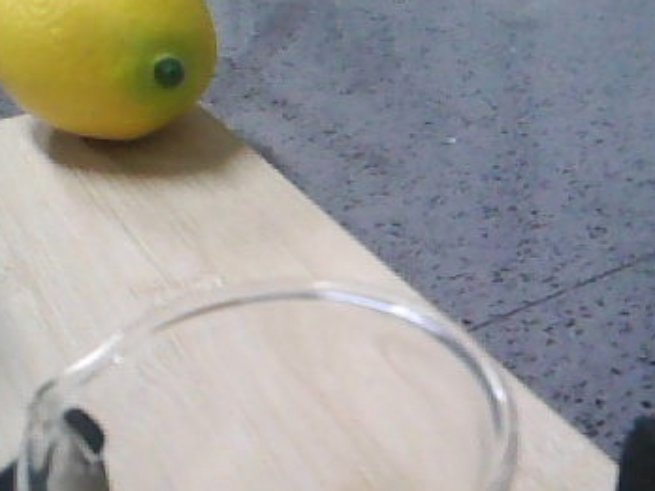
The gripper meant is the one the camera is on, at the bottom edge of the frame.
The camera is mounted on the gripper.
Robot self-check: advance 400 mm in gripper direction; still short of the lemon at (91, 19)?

No

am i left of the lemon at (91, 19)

No

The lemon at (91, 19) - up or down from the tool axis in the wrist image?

Up

